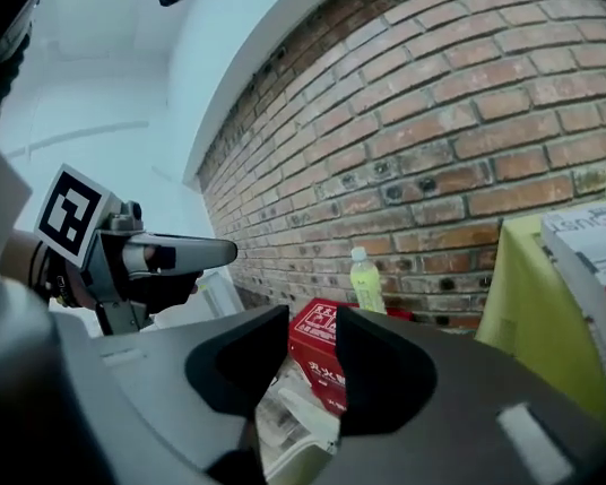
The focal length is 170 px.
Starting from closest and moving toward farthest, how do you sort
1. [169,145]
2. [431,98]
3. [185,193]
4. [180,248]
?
[180,248]
[431,98]
[169,145]
[185,193]

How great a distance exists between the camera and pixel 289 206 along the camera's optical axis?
1.977 ft

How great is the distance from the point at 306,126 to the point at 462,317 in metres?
0.674

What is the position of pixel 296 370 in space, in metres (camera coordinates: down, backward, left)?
(0.779, -0.929, 0.047)

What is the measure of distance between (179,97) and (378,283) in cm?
113.8

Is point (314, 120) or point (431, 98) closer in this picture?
point (431, 98)

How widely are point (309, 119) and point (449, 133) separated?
368 millimetres

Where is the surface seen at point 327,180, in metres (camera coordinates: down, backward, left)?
(-0.177, -0.461, -0.068)

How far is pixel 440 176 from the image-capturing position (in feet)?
0.870

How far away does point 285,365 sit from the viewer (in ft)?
3.238

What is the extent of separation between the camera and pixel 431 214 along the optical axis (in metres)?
0.304

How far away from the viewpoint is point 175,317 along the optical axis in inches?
48.88

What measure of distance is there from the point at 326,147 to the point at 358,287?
1.215ft

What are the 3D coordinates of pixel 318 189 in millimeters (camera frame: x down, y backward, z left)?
(-159, -493, -45)

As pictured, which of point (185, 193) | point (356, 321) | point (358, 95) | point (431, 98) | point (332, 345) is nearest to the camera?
point (356, 321)

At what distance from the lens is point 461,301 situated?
30.5 cm

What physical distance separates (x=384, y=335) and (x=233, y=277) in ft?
4.860

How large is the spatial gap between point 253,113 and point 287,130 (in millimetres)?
233

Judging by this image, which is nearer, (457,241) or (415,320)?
(457,241)

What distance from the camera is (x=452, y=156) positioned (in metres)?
0.234

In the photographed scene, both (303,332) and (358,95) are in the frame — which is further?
(303,332)

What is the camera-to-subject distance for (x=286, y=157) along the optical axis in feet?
1.751

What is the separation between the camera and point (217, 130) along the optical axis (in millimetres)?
770
